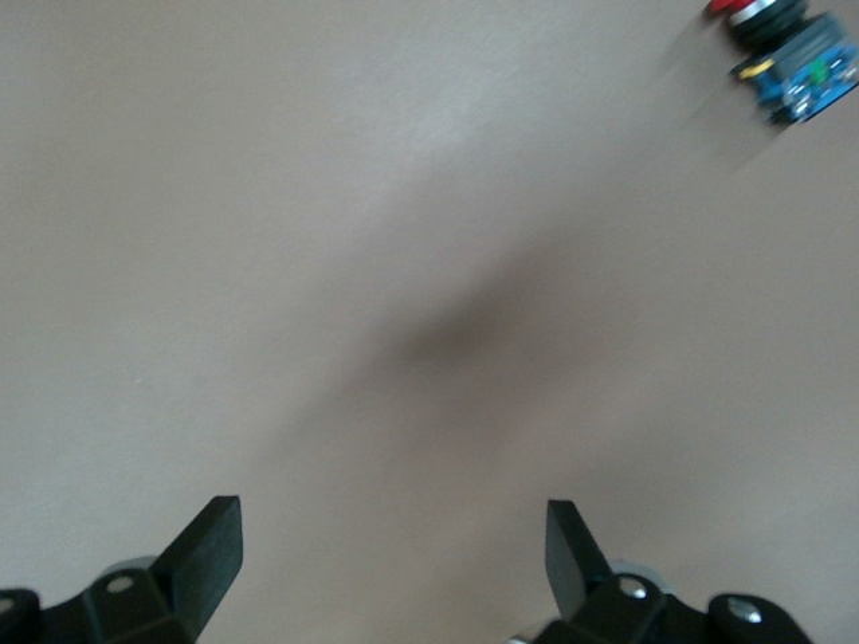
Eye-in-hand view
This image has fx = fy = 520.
[INFO] end effector approach distance the red-capped button at (768, 20): 111 mm
[INFO] L/R of the red-capped button at (768, 20) w.r.t. gripper: right
